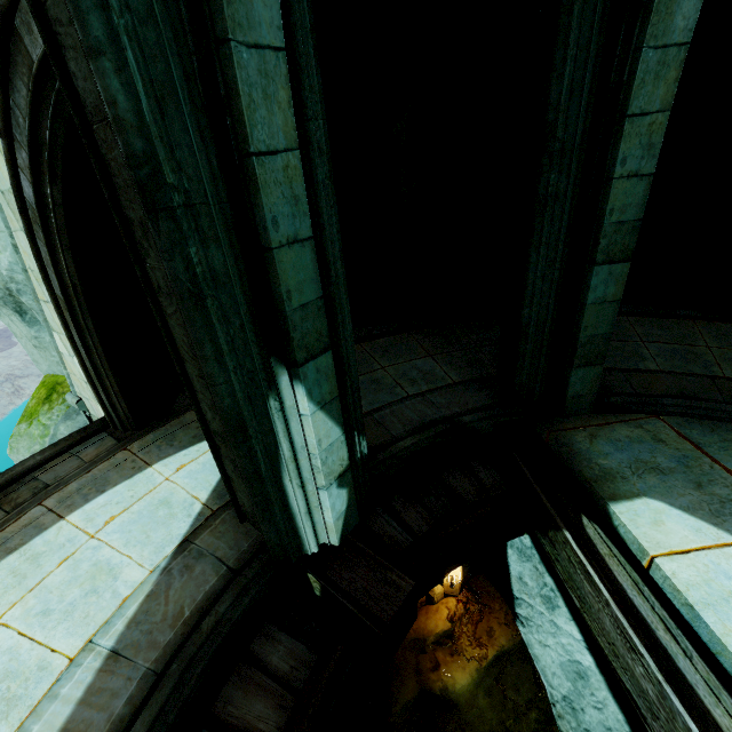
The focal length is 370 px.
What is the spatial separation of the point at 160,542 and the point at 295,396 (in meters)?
2.34

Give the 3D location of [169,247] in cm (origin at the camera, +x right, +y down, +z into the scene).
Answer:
(-101, -61, 189)

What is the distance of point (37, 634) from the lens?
2939 millimetres

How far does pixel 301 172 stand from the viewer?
6.87ft

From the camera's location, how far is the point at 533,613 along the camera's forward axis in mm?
4461

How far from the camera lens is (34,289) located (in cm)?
454

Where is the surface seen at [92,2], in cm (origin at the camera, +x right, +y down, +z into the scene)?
(-108, -143, 144)

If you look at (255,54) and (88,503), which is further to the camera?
(88,503)

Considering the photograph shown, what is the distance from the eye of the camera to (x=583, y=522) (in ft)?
11.7

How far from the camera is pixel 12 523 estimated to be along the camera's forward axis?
396cm

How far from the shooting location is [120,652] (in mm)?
2766

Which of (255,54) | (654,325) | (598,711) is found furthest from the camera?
(654,325)

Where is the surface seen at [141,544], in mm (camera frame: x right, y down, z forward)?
(-2189, 1743, 3564)

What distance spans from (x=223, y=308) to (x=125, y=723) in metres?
2.80

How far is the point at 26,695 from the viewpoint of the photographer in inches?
102

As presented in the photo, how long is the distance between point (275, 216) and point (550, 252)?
9.97 feet

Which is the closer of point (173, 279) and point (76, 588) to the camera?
point (173, 279)

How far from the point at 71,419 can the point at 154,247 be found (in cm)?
622

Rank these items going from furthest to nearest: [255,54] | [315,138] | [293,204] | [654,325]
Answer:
1. [654,325]
2. [315,138]
3. [293,204]
4. [255,54]

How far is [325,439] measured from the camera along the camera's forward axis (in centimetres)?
288

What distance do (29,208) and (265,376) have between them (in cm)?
293

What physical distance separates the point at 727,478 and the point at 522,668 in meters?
11.0

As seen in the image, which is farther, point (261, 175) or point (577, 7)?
point (577, 7)
